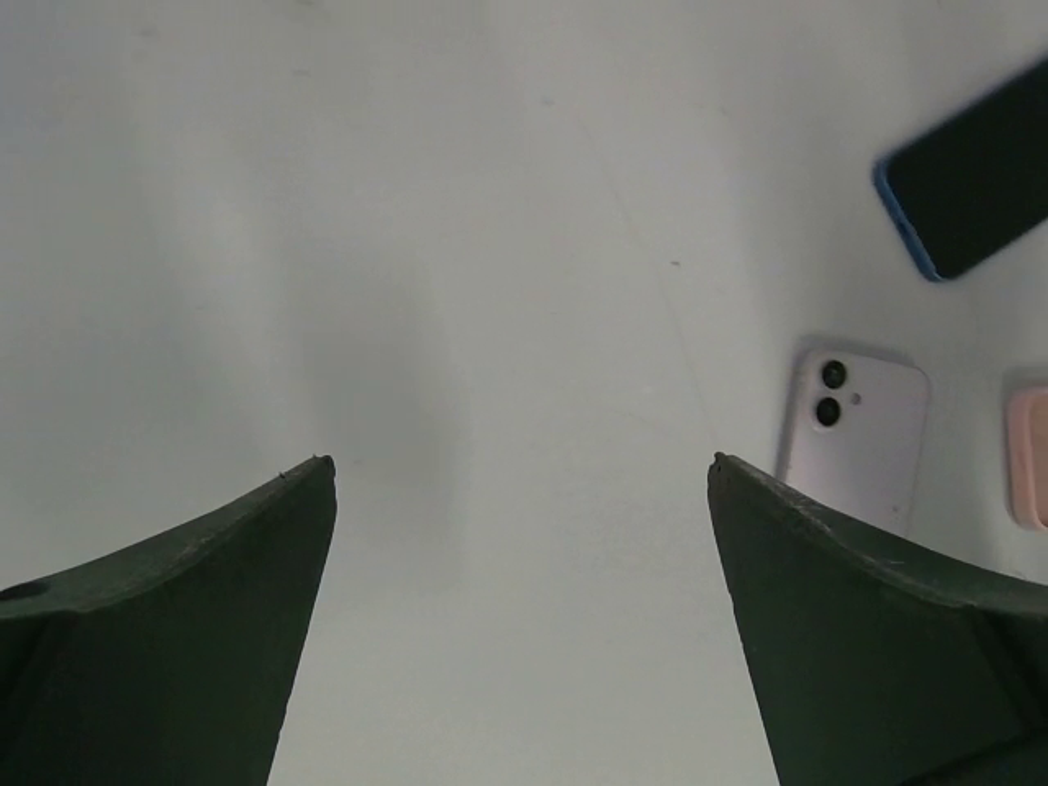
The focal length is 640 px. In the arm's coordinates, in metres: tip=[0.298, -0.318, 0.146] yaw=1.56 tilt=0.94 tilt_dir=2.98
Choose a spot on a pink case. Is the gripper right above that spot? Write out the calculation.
Pink case: pixel (1027, 408)
Where the gripper would land: (463, 442)
Error right in the image ≈ 0.292 m
Error up in the image ≈ 0.011 m
Image right, in the arm's axes = (cos(yaw), sin(yaw)) = (cos(1.56), sin(1.56)) = (0.011, 1.000)
Image up, in the arm's axes = (-sin(yaw), cos(yaw)) = (-1.000, 0.011)
Move = error right × image right + error up × image up = 0.292 × (0.011, 1.000) + 0.011 × (-1.000, 0.011) = (-0.008, 0.292) m
Target = tip + move = (0.298, -0.318) + (-0.008, 0.292) = (0.290, -0.026) m
Distance to move = √((-0.008)² + 0.292²) = 0.292 m
Lined up (within 0.02 m)? 0.292 ≥ 0.02, so no
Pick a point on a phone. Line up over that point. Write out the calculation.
Phone: pixel (853, 434)
Where the gripper would land: (463, 442)
Error right in the image ≈ 0.188 m
Error up in the image ≈ 0.000 m
Image right, in the arm's axes = (cos(yaw), sin(yaw)) = (cos(1.56), sin(1.56)) = (0.011, 1.000)
Image up, in the arm's axes = (-sin(yaw), cos(yaw)) = (-1.000, 0.011)
Move = error right × image right + error up × image up = 0.188 × (0.011, 1.000) + 0.000 × (-1.000, 0.011) = (0.002, 0.188) m
Target = tip + move = (0.298, -0.318) + (0.002, 0.188) = (0.300, -0.130) m
Distance to move = √(0.002² + 0.188²) = 0.188 m
Lined up to begin with (within 0.02 m)? 0.188 ≥ 0.02, so no
